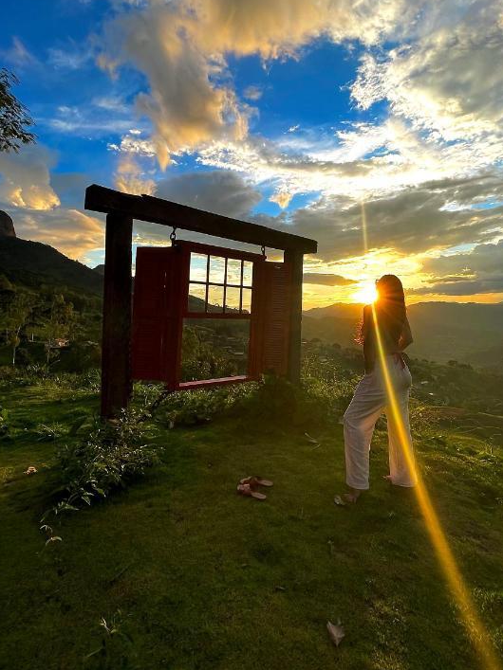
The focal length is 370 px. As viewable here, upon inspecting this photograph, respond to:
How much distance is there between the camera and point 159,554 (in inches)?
126

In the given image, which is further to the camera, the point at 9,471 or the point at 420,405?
the point at 420,405

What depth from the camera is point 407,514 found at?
163 inches

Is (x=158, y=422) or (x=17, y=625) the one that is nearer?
(x=17, y=625)

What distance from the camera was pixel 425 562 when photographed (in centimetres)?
332

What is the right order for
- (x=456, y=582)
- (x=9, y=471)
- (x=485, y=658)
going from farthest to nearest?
(x=9, y=471) > (x=456, y=582) > (x=485, y=658)

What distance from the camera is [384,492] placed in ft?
15.2

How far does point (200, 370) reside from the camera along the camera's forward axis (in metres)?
12.1

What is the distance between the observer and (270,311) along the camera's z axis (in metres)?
7.85

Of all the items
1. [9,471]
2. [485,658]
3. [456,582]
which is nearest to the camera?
[485,658]

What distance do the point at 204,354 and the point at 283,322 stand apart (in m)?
7.82

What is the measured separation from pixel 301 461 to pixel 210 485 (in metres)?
1.51

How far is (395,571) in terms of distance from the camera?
3167 mm

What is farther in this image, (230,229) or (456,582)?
(230,229)

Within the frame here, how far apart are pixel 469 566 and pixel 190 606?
93.1 inches

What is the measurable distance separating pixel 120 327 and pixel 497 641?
5172 mm

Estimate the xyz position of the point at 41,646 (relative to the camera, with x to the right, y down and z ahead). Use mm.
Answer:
(-1248, 1839, 2287)

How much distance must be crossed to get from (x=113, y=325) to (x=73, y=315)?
135 feet

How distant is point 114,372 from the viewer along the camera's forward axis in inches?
221

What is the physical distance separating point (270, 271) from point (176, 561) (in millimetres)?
5748

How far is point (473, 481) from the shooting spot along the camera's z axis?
509cm

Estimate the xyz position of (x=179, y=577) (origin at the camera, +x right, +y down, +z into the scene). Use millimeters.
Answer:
(-550, 1839, 2926)

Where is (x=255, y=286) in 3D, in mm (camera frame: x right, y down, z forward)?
(83, -1039, 7703)
